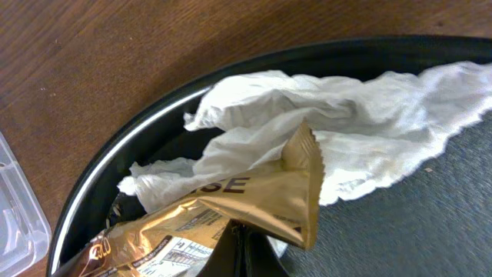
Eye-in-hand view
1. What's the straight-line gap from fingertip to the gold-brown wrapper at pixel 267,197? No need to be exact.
about 3 centimeters
